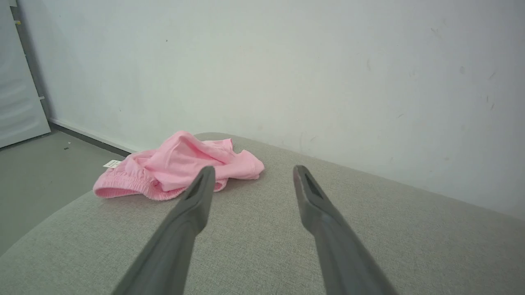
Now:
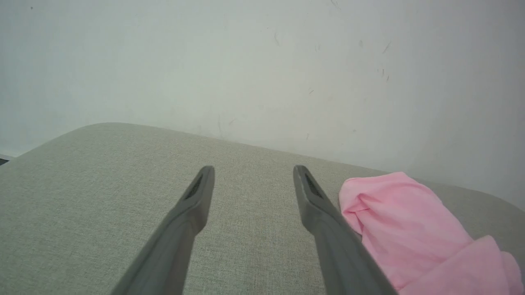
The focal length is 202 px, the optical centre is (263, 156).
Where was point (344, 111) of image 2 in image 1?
[437, 136]
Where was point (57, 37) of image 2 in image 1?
[183, 63]
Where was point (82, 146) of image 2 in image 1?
hidden
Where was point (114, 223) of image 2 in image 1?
[238, 214]
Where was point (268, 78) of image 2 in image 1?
[355, 101]
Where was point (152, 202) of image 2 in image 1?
[263, 203]
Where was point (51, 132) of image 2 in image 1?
[166, 134]
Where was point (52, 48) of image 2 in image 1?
[178, 71]
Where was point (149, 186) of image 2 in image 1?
[258, 189]
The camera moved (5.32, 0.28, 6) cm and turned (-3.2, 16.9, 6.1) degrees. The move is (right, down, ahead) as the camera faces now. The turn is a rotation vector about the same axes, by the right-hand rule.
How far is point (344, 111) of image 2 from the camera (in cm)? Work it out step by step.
Match in image 1: (437, 136)
Lens distortion: too large to triangulate
Depth ≈ 55.2 cm
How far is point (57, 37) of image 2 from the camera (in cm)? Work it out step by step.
Match in image 1: (183, 63)
Lens distortion: too large to triangulate
Depth ≈ 50.6 cm
